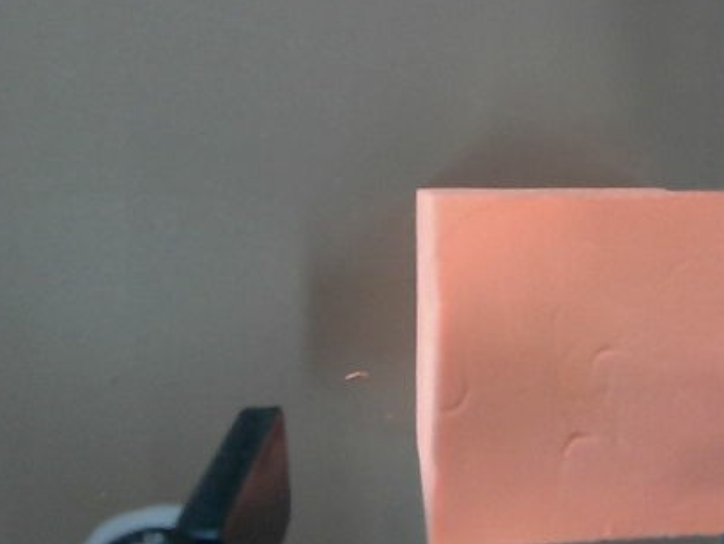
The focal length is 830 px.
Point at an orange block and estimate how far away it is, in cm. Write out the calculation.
Location: (586, 367)
Endpoints: (586, 190), (586, 541)
Size in pixels = 541 − 190 = 351 px
Actual size ≈ 6.2 cm
Depth = focal length × actual size ÷ size in pixels = 830 × 6.2 ÷ 351 = 14.7 cm
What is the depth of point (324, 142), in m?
0.199
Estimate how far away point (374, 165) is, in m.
0.200
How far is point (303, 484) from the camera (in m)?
0.205
